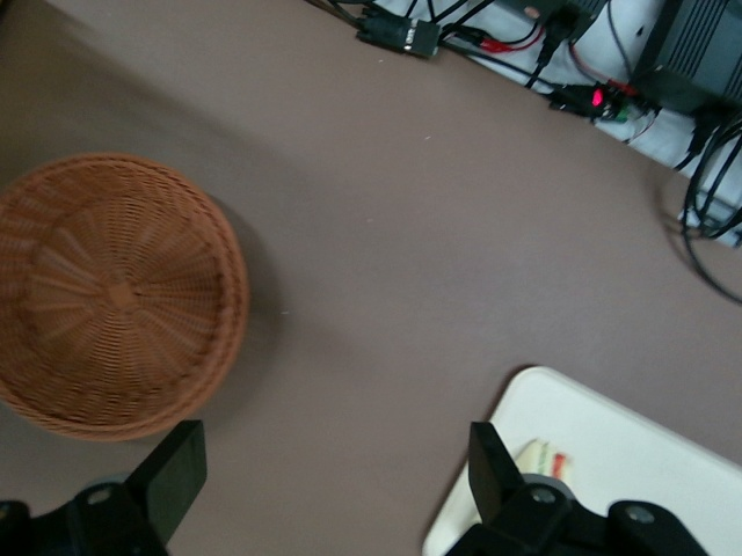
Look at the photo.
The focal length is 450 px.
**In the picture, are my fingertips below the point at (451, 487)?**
No

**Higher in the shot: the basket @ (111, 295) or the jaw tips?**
The basket @ (111, 295)

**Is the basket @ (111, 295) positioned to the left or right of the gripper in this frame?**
Left

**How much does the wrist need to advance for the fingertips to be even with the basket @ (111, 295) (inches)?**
13.0 inches

